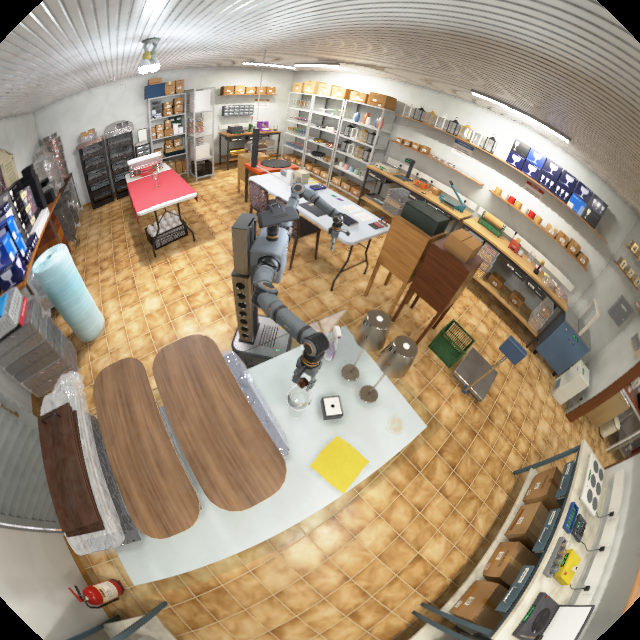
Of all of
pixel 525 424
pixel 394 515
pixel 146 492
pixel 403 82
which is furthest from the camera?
pixel 403 82

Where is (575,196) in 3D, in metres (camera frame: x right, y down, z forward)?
(3.214, -1.554, 1.758)

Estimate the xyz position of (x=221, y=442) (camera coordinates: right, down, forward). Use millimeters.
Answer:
(-399, 496, 898)

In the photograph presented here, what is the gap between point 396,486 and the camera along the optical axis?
1.611 meters

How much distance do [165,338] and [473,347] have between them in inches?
131.76

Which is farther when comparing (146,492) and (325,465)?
(325,465)

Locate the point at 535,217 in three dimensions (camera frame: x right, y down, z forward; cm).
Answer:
(294.1, -139.9, 239.8)

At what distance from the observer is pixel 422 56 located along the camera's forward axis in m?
1.199

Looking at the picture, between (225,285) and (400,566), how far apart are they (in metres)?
3.088

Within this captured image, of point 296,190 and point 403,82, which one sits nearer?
point 296,190

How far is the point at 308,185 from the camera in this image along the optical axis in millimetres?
2978

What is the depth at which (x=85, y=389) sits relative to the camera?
1.564 metres

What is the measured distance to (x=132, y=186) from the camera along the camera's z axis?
256.6 centimetres

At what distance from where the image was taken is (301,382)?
973 millimetres

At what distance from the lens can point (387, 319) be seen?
38.61 inches

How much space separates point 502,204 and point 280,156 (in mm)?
5825

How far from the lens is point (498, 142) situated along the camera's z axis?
2.368 metres

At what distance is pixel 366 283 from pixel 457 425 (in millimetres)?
1902

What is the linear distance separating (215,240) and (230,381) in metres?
2.658

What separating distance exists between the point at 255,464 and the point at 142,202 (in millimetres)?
3023

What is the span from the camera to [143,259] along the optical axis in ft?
8.880

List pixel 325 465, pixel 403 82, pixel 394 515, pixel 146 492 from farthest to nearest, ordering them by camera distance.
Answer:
pixel 403 82 > pixel 394 515 > pixel 325 465 > pixel 146 492

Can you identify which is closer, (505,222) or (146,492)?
(146,492)
